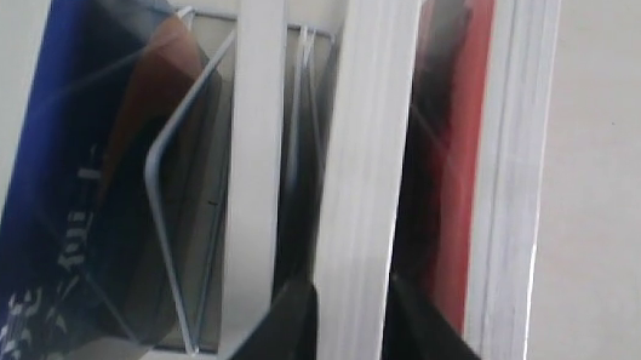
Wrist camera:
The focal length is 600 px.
> How far do the arm's fingertips sit from the pale grey-white book at <378, 76>? [cm]
About 5.4 cm.
> How far are the tips of the gripper jaws from the orange crescent at <154, 68>? [cm]
About 13.4 cm.
